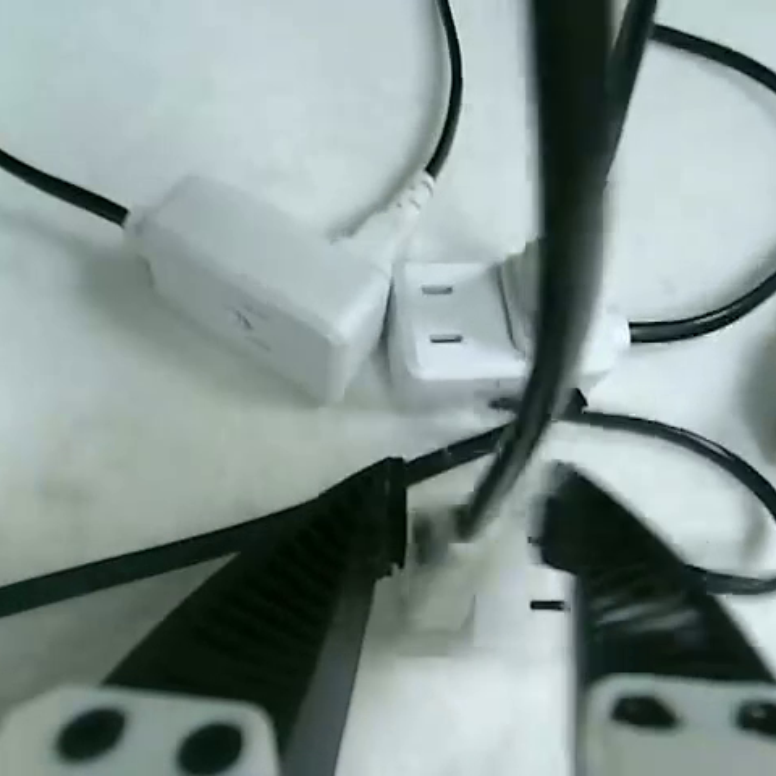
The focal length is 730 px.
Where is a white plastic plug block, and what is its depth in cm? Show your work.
Pixel: (280, 291)
Opposite edges: (151, 208), (373, 348)
Size in pixels = sqrt((373 - 151)**2 + (348 - 208)**2) = 262 px
Physical size ~ 5.3 cm
Distance from the camera = focal length * physical size / size in pixels = 730 * 5.3 / 262 = 14.8 cm
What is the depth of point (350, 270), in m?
0.152
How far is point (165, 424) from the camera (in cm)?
15.5
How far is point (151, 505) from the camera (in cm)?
14.9
